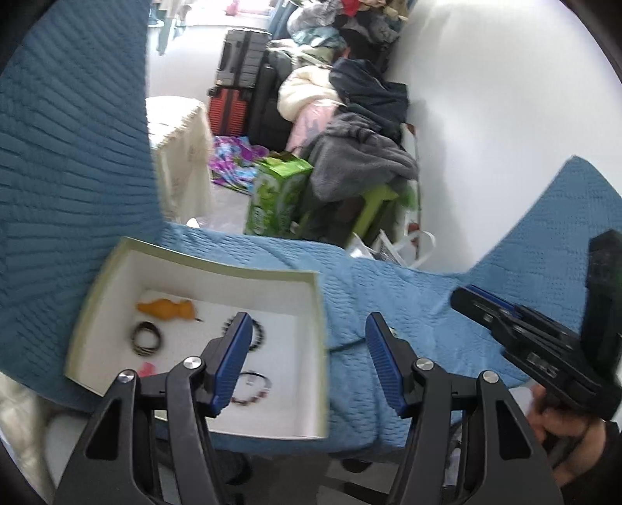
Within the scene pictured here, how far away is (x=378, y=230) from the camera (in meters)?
0.822

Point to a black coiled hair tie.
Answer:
(258, 336)

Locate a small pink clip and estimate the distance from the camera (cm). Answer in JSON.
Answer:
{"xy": [148, 368], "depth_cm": 22.4}

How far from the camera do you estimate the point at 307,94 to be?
0.905 m

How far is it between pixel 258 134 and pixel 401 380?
1509mm

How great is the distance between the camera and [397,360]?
79 mm

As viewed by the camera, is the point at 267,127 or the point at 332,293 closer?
the point at 332,293

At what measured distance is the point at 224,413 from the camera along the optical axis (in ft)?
0.735

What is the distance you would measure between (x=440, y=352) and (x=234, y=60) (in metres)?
1.598

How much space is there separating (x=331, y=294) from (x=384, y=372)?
12.02 inches

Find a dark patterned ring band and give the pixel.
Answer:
(147, 337)

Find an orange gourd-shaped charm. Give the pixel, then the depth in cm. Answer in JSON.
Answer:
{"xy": [166, 308], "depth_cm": 27.1}

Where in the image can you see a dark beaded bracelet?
(250,390)

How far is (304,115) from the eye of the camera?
960 mm

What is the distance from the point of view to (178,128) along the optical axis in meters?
0.432

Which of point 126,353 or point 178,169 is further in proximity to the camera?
point 178,169

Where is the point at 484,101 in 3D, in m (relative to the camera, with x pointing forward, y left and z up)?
(0.523, -0.612, 0.538)

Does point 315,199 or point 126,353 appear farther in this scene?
point 315,199

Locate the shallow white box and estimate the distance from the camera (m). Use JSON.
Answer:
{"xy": [317, 311], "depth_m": 0.247}

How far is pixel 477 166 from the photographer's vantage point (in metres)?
0.597

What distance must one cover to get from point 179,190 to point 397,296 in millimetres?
566

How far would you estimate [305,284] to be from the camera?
10.72 inches

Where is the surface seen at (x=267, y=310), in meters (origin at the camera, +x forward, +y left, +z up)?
(0.326, 0.056, -0.076)
